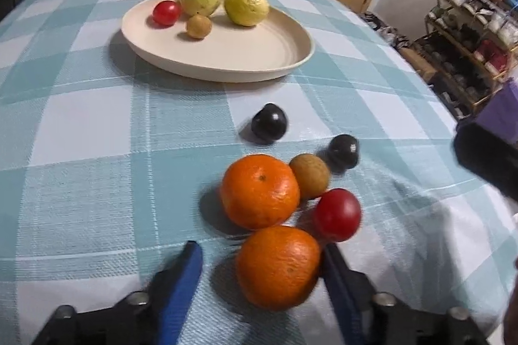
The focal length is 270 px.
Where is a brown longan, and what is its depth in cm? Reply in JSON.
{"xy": [310, 175], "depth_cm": 15.2}
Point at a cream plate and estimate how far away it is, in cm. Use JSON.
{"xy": [268, 51], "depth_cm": 25.9}
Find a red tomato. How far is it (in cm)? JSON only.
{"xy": [337, 215], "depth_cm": 14.1}
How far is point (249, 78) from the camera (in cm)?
19.6
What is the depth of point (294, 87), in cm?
23.8
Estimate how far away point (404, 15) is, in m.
1.75
